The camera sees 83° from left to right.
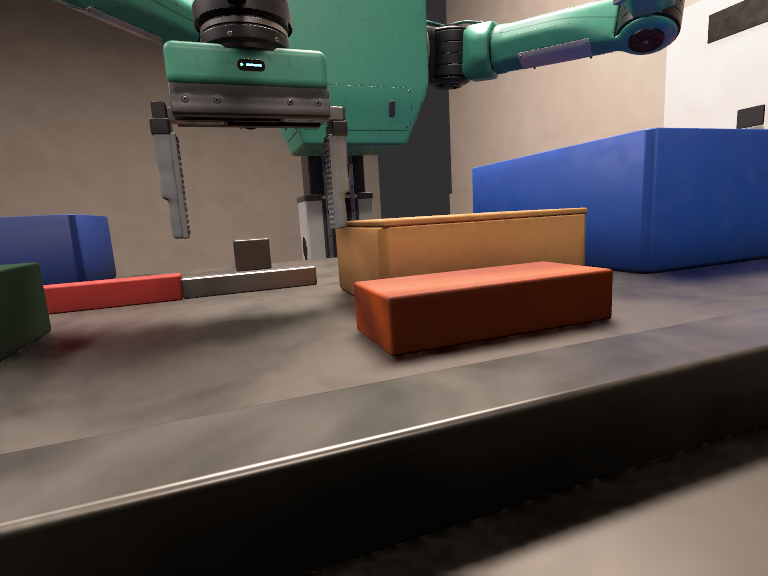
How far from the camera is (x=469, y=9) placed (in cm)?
392.0

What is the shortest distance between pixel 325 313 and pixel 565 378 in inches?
8.97

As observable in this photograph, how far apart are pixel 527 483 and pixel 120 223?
6696mm

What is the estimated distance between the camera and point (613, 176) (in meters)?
0.420

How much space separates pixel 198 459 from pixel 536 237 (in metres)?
0.302

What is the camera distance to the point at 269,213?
6.372 metres

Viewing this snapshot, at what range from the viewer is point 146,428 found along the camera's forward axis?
0.096m

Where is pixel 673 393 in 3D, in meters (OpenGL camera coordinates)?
(0.075, -0.027, -0.113)

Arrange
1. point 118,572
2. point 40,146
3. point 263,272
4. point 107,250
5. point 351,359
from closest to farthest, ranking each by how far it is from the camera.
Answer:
1. point 118,572
2. point 351,359
3. point 263,272
4. point 107,250
5. point 40,146

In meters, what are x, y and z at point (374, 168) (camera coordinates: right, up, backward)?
(-0.148, 1.862, -6.822)

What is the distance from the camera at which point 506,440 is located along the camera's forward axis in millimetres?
96

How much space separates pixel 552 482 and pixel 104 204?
673.9 cm

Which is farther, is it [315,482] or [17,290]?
[17,290]

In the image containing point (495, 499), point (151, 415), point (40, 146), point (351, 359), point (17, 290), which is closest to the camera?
point (495, 499)

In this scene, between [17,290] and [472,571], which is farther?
[17,290]

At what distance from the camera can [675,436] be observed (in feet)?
0.379

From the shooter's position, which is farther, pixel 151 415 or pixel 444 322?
pixel 444 322

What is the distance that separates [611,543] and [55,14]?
728.9 cm

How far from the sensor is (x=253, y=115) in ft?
1.037

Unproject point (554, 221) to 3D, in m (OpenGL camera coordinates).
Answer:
(0.132, 0.051, -0.338)

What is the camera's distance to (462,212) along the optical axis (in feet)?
14.307

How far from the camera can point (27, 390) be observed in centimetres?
19.6

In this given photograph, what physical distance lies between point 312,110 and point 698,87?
2433 millimetres
